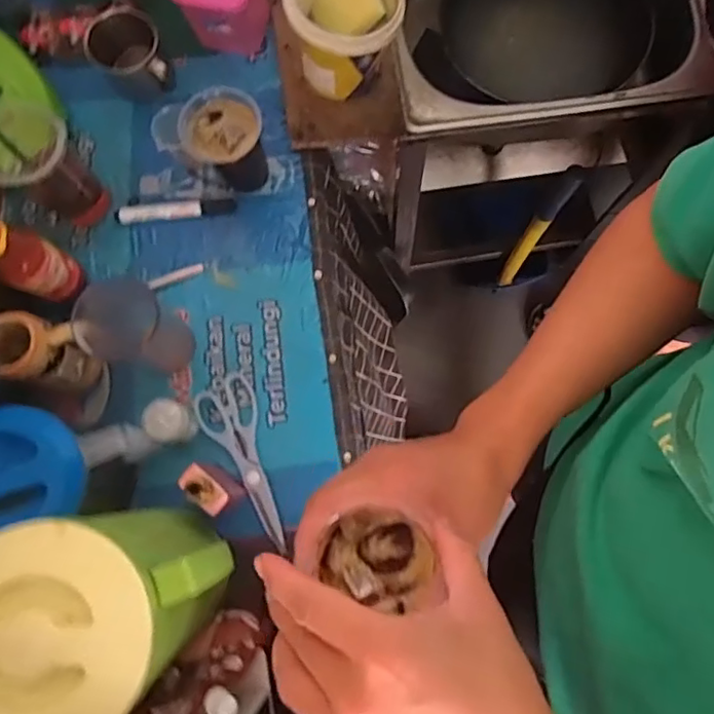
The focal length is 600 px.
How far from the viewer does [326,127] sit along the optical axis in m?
0.76

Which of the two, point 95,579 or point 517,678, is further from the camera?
point 95,579

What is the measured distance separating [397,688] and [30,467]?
1.460 ft

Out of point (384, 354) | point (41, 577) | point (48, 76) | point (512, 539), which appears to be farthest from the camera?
point (384, 354)

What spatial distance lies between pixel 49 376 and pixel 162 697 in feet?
1.11

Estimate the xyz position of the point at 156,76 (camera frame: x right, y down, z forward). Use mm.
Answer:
(-240, -344, 742)

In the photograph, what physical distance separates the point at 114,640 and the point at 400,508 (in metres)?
0.23

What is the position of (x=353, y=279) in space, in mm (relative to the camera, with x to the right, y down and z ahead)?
(1, -112, 860)

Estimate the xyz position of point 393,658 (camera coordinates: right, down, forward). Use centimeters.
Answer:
(1.8, 12.6, 26.2)

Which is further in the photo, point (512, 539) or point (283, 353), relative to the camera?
point (283, 353)

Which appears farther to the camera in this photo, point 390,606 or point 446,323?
point 446,323

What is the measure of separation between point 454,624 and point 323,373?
1.505 ft

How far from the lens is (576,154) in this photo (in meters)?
1.24

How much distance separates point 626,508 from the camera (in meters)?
0.34

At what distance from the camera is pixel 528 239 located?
1.15 metres

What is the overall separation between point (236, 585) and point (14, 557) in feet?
0.91

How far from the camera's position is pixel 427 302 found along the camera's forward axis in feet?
4.71

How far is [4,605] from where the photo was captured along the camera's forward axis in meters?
0.44

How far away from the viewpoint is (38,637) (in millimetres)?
438

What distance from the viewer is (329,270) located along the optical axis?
758 mm

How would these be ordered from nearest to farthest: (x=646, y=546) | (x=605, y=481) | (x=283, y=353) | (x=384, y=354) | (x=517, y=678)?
(x=517, y=678), (x=646, y=546), (x=605, y=481), (x=283, y=353), (x=384, y=354)

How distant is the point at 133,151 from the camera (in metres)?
0.78

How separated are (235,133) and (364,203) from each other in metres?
0.57
